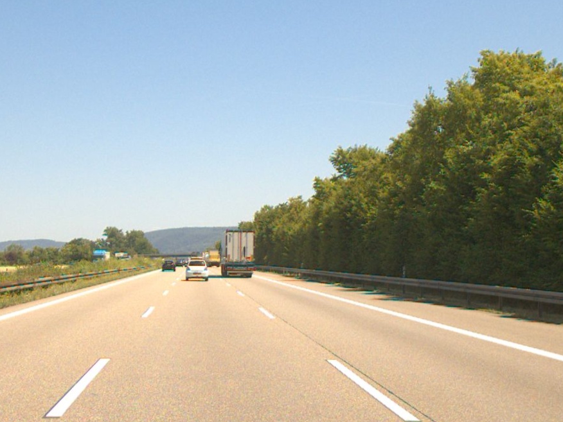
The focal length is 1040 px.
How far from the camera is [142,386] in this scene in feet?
40.6

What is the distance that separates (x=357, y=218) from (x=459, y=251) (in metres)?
29.4

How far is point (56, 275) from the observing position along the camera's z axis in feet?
162

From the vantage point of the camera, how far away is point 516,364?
1565cm

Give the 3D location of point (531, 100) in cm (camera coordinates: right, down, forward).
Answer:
(944, -397, 4009)

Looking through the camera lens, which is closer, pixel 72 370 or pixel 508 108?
pixel 72 370

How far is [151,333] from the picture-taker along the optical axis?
21.1 meters

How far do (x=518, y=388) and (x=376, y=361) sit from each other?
3568 mm

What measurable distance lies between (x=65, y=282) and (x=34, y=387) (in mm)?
40302

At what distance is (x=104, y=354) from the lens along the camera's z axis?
652 inches

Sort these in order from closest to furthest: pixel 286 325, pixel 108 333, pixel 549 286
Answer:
1. pixel 108 333
2. pixel 286 325
3. pixel 549 286

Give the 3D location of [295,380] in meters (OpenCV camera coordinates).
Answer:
(0.18, 2.07, 13.21)

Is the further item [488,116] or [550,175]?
[488,116]

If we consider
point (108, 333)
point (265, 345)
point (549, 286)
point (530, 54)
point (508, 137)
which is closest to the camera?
point (265, 345)

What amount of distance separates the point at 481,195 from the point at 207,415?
30.2 meters

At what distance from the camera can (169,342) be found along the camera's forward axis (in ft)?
63.5

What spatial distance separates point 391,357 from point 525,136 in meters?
22.8

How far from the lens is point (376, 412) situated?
413 inches

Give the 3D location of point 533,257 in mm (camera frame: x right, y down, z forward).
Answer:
(8235, 1456, 34439)

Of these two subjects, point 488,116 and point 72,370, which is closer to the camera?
point 72,370

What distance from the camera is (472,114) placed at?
152 feet

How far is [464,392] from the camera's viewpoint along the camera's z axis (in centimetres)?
1232

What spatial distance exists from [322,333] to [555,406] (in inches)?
427
